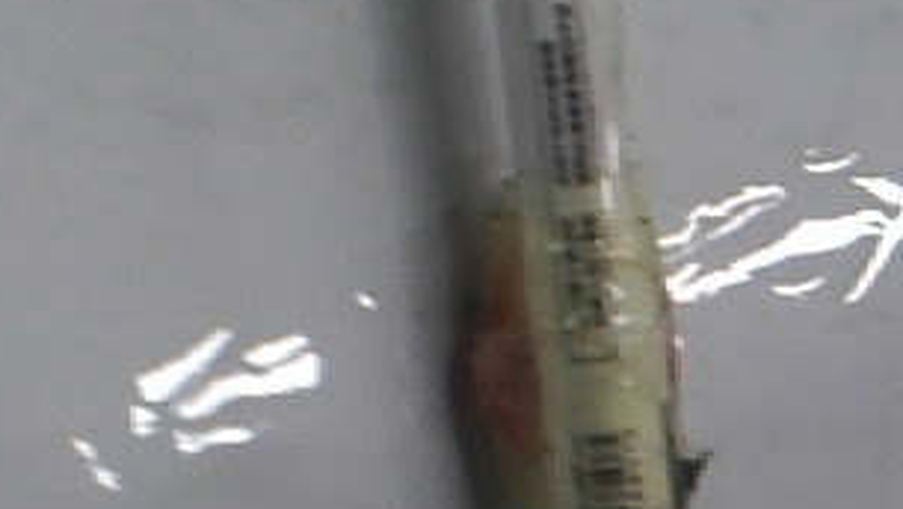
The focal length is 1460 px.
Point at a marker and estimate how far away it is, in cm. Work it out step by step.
Location: (614, 472)
Edges: (521, 316), (668, 305)
Size in pixels = √((668 - 521)² + (316 - 305)²) = 147 px
Physical size ≈ 1.7 cm
Distance = focal length · physical size / size in pixels = 1460 · 1.7 / 147 = 16.9 cm
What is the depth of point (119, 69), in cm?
16.5
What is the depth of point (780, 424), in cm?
21.0
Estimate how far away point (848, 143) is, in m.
0.218
